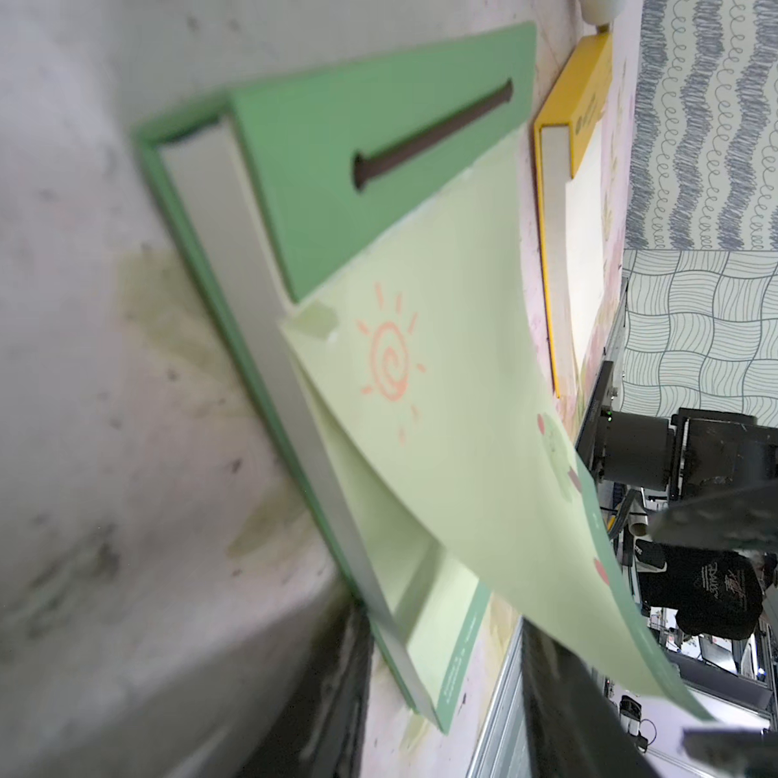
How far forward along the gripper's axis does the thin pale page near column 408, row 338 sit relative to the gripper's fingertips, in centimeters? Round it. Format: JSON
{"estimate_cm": 1}
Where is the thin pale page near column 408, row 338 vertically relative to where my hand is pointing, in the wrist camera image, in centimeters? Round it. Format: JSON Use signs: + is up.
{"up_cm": 6}
